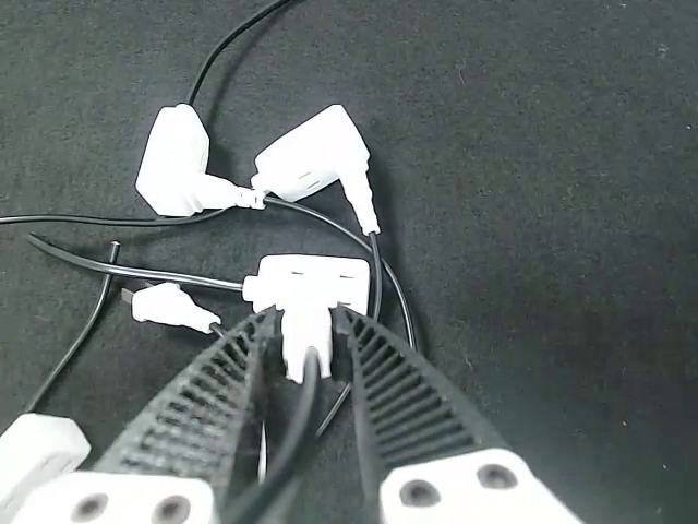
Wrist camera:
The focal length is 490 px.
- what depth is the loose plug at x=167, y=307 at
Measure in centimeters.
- 21.9cm.
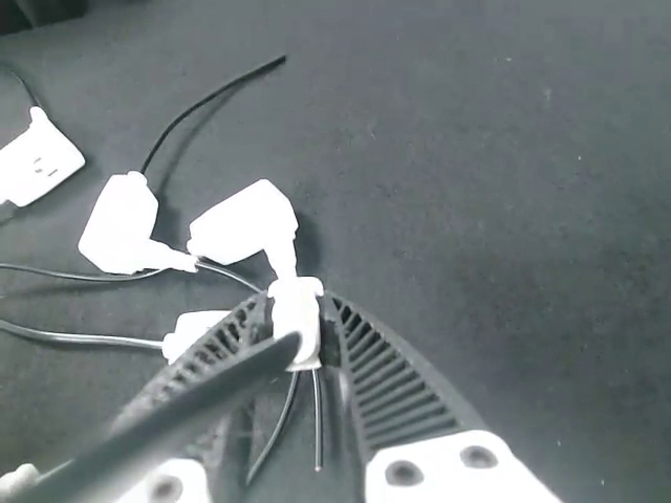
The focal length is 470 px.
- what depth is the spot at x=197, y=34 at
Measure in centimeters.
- 33.7cm.
